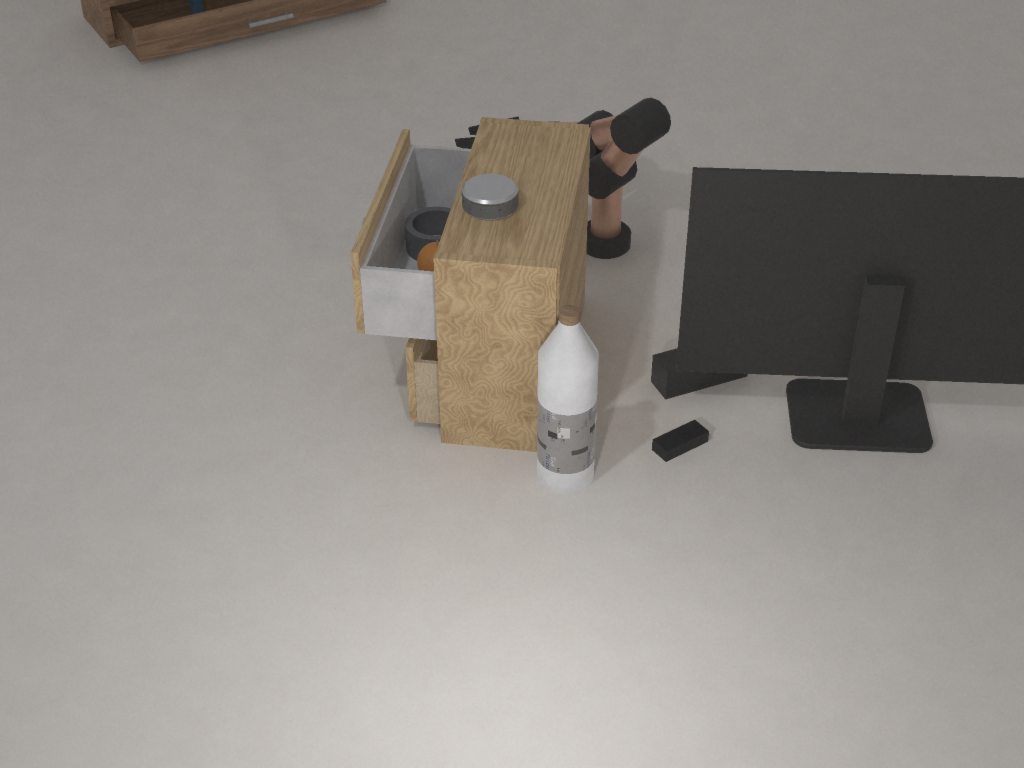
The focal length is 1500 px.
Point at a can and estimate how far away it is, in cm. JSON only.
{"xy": [490, 197], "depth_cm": 222.1}
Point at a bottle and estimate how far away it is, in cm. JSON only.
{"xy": [567, 406], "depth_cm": 217.5}
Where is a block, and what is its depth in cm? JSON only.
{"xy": [680, 440], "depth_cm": 234.5}
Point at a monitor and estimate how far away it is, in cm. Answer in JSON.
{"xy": [854, 292], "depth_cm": 226.8}
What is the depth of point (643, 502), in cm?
226.6
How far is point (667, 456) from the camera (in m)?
2.332
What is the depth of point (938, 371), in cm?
235.0
